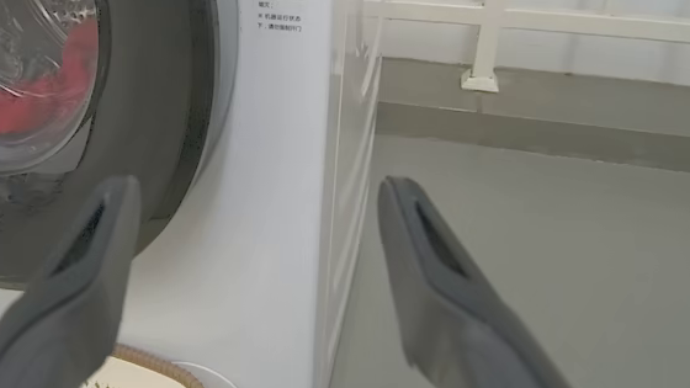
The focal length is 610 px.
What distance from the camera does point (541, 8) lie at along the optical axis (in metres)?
1.183

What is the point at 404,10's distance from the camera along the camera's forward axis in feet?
3.713

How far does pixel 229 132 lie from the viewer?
0.410m

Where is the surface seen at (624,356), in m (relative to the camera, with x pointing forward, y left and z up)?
(0.785, -0.312, -0.181)

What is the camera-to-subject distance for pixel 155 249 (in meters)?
0.479

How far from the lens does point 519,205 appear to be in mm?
1032

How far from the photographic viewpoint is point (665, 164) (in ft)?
3.791

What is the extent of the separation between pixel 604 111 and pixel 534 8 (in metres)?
0.229

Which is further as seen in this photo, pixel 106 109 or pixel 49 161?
pixel 49 161

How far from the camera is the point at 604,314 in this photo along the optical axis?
0.841 metres

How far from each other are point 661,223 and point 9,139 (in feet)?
3.046

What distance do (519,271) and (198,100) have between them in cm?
65.6

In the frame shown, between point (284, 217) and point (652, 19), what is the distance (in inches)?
37.95

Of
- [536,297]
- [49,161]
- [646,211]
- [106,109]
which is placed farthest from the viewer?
[646,211]

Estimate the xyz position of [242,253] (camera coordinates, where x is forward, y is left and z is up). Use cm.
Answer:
(46.6, 8.0, -4.5)

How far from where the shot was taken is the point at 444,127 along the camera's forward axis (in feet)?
3.831

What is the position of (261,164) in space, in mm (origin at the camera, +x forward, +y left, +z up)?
(420, 59, 20)

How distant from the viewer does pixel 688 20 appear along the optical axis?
1.126 m

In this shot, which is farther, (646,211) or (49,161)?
(646,211)

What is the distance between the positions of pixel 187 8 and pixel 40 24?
253mm

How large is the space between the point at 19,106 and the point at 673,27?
1.090 m

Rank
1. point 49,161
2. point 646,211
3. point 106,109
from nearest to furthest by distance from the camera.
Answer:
point 106,109, point 49,161, point 646,211
